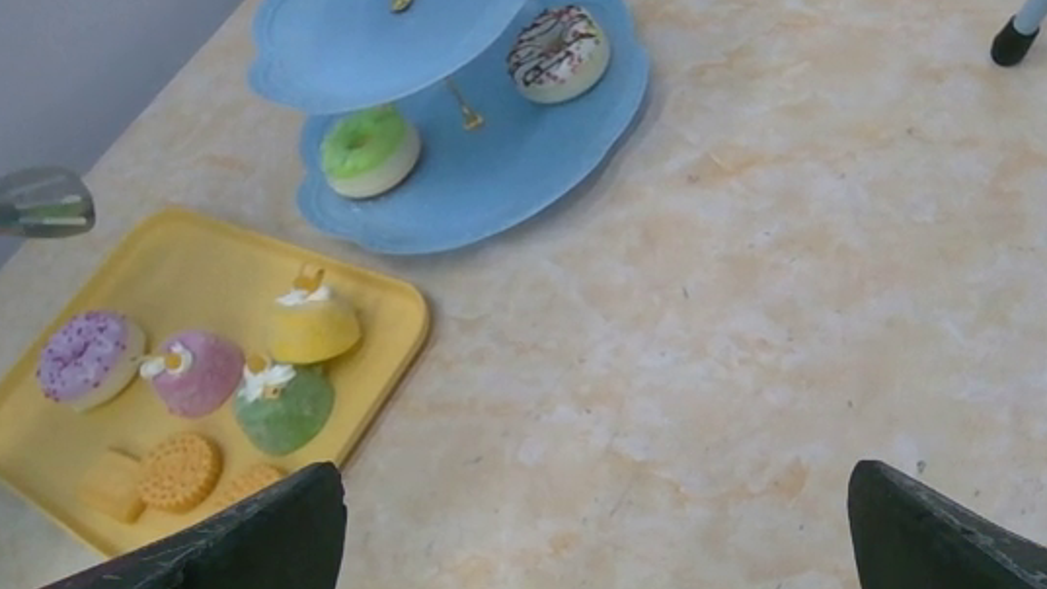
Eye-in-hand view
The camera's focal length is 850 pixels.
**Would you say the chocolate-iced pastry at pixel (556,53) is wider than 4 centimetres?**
Yes

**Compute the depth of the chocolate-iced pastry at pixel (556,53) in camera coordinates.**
About 545 millimetres

